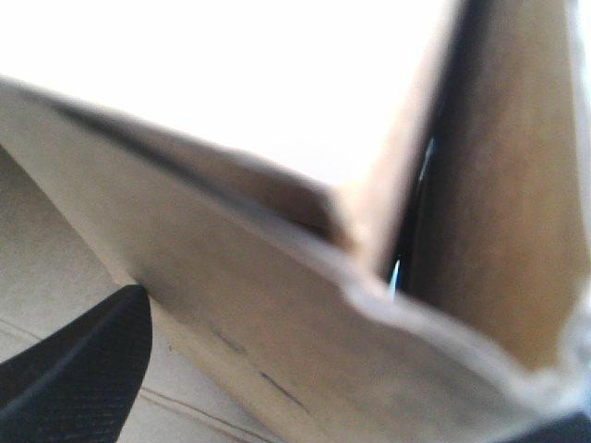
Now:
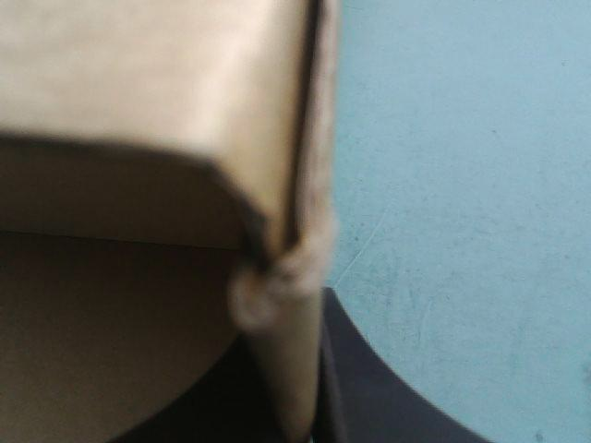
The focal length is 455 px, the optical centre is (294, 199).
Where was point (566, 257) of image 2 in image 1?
out of view
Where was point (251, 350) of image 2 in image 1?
on the gripper
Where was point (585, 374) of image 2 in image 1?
out of view
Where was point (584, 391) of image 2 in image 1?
out of view
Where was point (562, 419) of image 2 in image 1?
out of view
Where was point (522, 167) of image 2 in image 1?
out of view
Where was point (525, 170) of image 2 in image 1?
out of view
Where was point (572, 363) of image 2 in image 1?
out of view
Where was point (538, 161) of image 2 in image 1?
out of view
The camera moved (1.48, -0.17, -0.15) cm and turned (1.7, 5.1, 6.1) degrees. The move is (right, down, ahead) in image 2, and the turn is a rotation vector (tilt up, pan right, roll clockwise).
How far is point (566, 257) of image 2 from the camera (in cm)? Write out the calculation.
Match in image 1: out of view, so can't triangulate
Depth by eye ≈ 23.7 cm
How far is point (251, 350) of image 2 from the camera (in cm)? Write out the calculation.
Match in image 1: it moves with the camera, so can't triangulate
Depth by eye ≈ 8.7 cm
